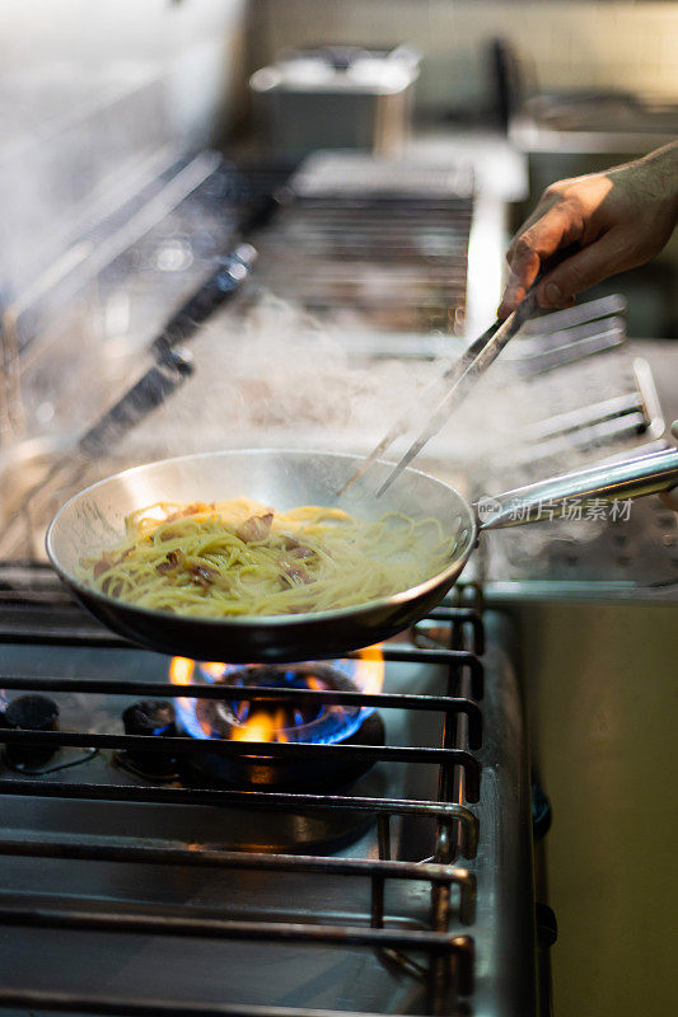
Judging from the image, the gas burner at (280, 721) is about 0.126 meters long.
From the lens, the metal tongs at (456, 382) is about 0.931 meters away.
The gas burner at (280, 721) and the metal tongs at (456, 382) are 0.242 meters apart.
